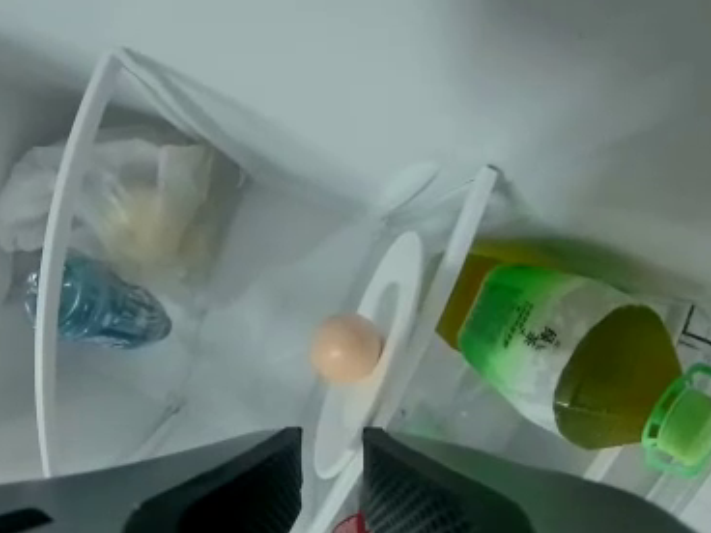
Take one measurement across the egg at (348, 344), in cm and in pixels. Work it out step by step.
Physical size ≈ 4.4 cm
Edges: (324, 381), (366, 319)
Apparent size = sqrt((366 - 324)^2 + (381 - 319)^2) = 75 px
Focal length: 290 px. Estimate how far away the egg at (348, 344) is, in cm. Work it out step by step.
Depth = focal length * physical size / apparent size = 290 * 4.4 / 75 = 17.0 cm
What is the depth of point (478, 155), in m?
0.117
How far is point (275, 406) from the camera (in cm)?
44.2
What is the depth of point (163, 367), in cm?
43.0
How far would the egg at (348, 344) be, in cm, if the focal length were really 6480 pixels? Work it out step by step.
Depth = focal length * physical size / apparent size = 6480 * 4.4 / 75 = 380.2 cm
